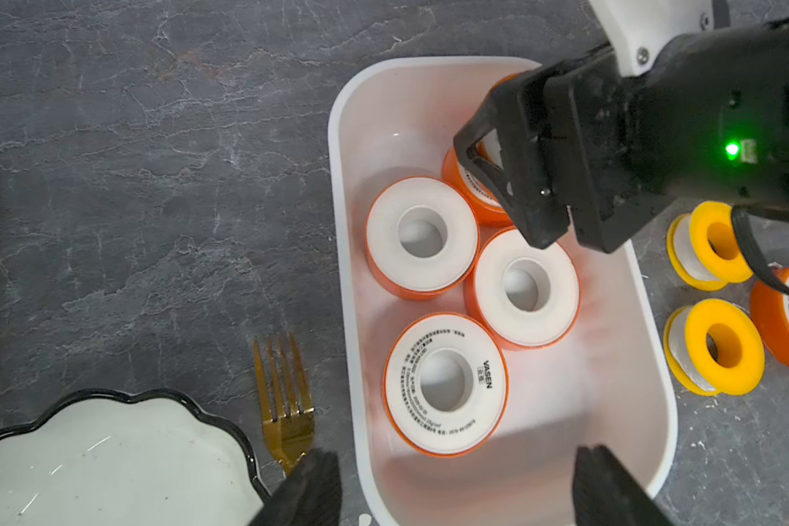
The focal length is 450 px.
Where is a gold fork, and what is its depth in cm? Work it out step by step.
Pixel: (284, 396)
Edge pixels: (260, 406), (311, 400)
Span in the image = √((311 − 260)² + (406 − 400)²) = 51 px
True span ≈ 2.8 cm
Distance from the camera = focal length × true span ÷ span in the image = 450 × 2.8 ÷ 51 = 24.7 cm
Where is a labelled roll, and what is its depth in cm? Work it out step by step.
Pixel: (446, 382)
Edge pixels: (384, 384), (507, 384)
Span in the image = 507 − 384 = 123 px
True span ≈ 6.9 cm
Distance from the camera = focal length × true span ÷ span in the image = 450 × 6.9 ÷ 123 = 25.2 cm
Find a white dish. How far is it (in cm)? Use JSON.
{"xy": [92, 500], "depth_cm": 21.7}
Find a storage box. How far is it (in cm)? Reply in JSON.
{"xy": [346, 234], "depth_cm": 23.0}
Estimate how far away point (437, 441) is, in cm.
24.0
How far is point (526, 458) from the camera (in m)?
0.272
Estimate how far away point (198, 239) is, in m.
0.276
